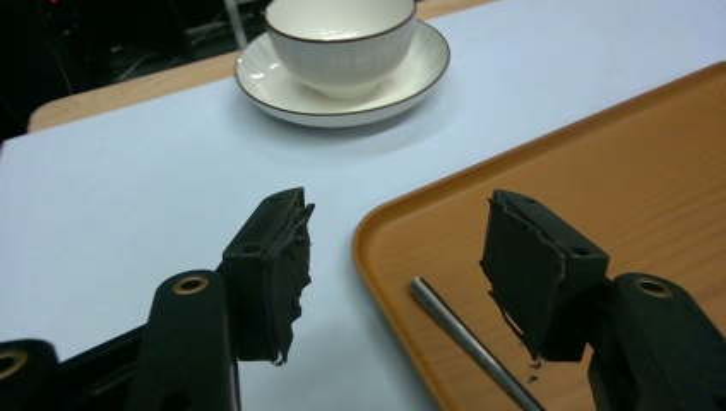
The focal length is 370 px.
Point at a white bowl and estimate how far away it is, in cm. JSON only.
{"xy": [358, 26], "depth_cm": 31.9}
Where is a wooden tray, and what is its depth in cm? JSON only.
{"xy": [625, 172], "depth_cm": 24.2}
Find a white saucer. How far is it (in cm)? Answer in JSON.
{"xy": [283, 98], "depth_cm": 30.9}
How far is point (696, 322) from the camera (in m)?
0.06
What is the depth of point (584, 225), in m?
0.22
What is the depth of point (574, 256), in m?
0.07
